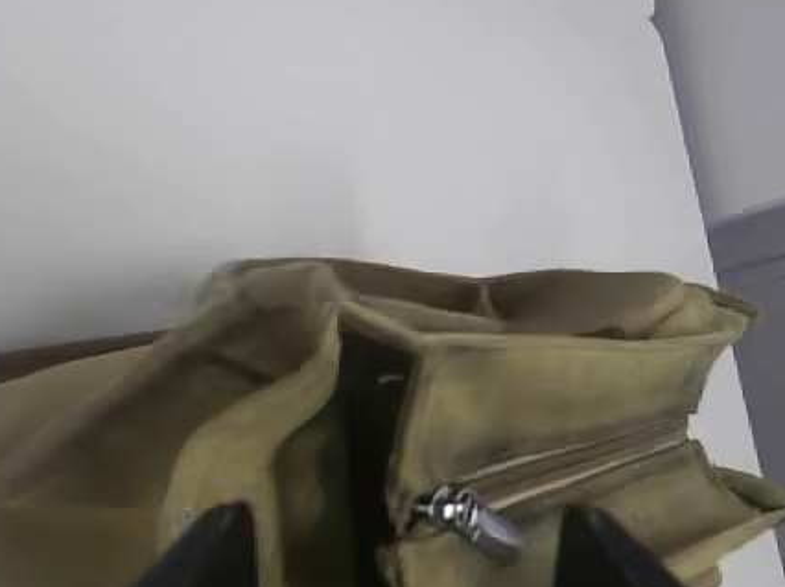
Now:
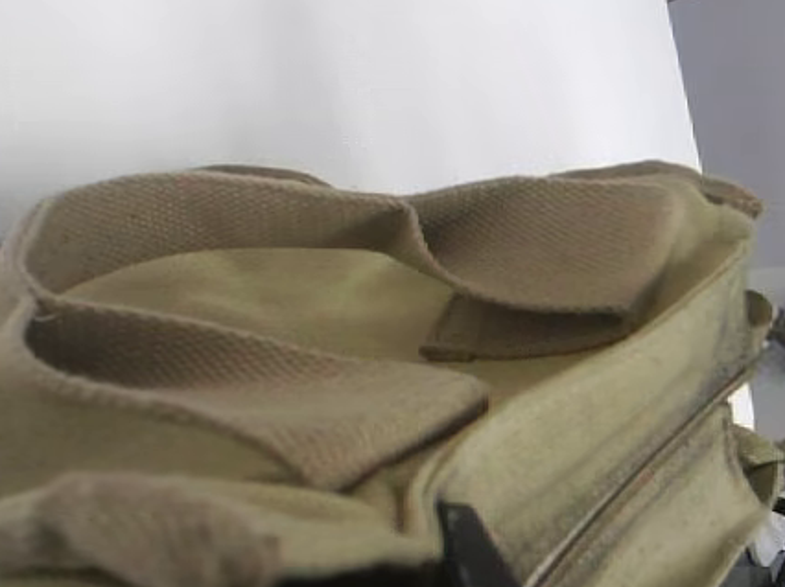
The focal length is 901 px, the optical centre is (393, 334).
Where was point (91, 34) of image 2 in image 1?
[310, 156]
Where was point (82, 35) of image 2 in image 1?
[305, 155]
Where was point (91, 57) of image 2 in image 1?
[308, 170]
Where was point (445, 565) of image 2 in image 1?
on the gripper
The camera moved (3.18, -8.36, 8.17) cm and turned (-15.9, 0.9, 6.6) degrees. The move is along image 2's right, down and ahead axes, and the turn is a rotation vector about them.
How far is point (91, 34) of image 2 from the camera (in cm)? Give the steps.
Same point in image 1: (310, 156)
Lens distortion: small
Corrected for the turn = (310, 156) rotated by (15.9, -0.9, -6.6) degrees = (249, -113)
Parallax in x = 249 - 91 = 158 px
Pixels from centre = 249 - 393 = -144 px
Depth = (focal length * move right - pixels from centre * move ahead) / parallax = (901 * 3.18 - (-144) * 8.17) / 158 = (2865.18 - (-1176.48)) / 158 = 4041.66 / 158 = 25.6 cm
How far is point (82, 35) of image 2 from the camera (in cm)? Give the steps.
Same point in image 1: (305, 155)
Lens distortion: small
Corrected for the turn = (305, 155) rotated by (15.9, -0.9, -6.6) degrees = (244, -114)
Parallax in x = 244 - 82 = 162 px
Pixels from centre = 244 - 393 = -149 px
Depth = (focal length * move right - pixels from centre * move ahead) / parallax = (901 * 3.18 - (-149) * 8.17) / 162 = (2865.18 - (-1217.33)) / 162 = 4082.51 / 162 = 25.2 cm
